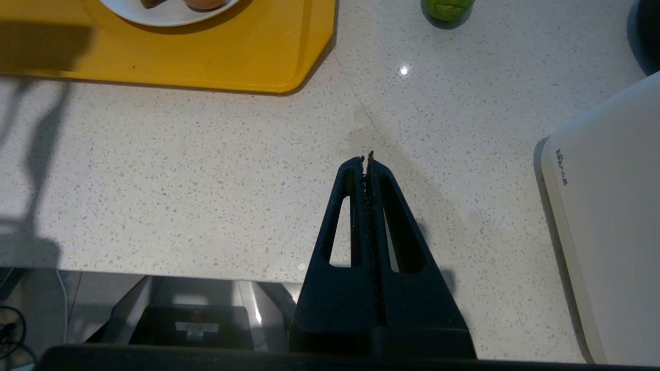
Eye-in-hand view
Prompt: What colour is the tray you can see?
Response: The tray is yellow.

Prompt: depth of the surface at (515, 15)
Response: Roughly 0.403 m.

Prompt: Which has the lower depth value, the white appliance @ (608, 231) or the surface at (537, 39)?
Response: The white appliance @ (608, 231).

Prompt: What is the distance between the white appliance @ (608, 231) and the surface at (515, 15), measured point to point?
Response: Roughly 0.285 m.

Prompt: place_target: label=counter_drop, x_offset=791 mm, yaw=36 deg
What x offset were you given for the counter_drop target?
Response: The x offset for counter_drop is 791 mm.

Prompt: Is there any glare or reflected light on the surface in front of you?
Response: Yes, a small bright spot of light is reflected on the countertop.

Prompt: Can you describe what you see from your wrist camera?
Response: I'm looking down at a pale speckled countertop, with my dark gripper fingers pointing into the middle of the view. A tray holding a plate is at the top left, a round green object is near the top, and a white appliance is on the right. Below the counter's edge I can see part of the floor and some cables.

